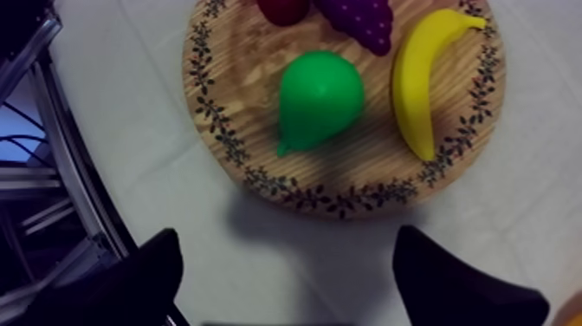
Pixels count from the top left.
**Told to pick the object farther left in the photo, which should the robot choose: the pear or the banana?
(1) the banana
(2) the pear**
2

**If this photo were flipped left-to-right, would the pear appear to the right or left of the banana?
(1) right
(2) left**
1

